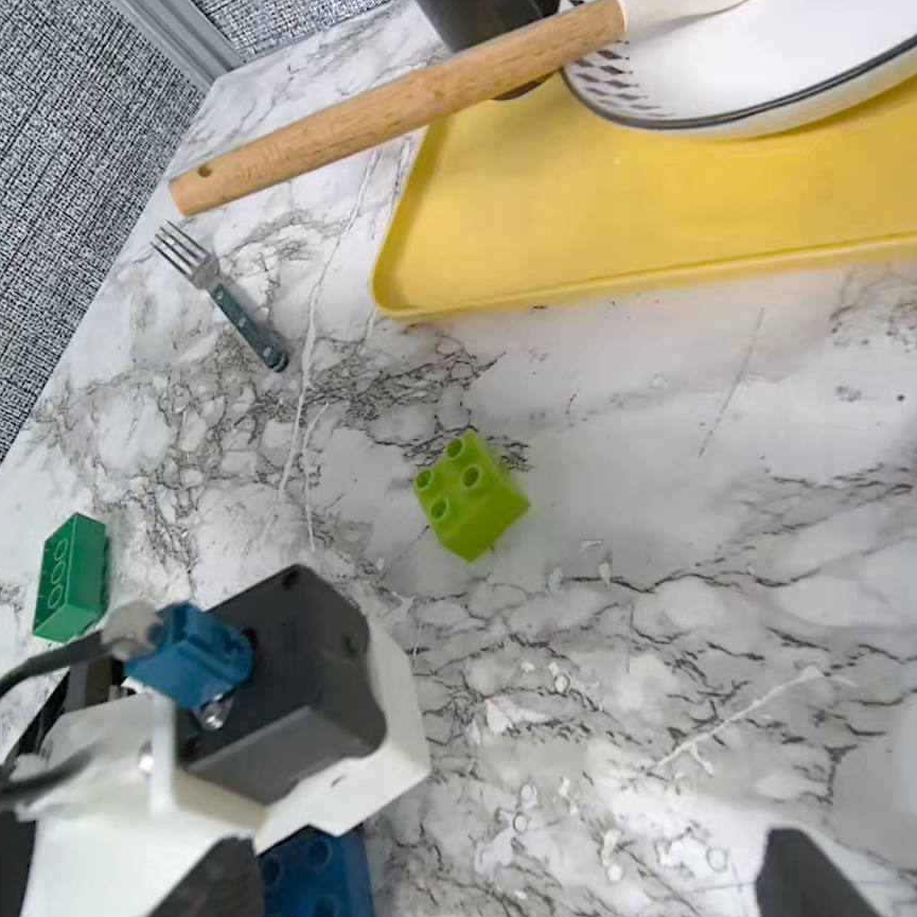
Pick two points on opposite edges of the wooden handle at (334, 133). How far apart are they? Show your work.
Real size ~ 18.6 cm
Edges: (174, 200), (622, 14)
Size in the image = sqrt((622 - 174)**2 + (200 - 14)**2) = 485 px
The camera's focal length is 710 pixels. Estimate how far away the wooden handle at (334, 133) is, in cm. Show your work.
Depth = focal length * real size / size in the image = 710 * 18.6 / 485 = 27.2 cm
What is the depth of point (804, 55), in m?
0.264
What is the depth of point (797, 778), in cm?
18.2
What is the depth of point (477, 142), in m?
0.386
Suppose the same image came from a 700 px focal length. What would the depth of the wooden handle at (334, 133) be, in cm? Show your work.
Depth = focal length * real size / size in the image = 700 * 18.6 / 485 = 26.8 cm
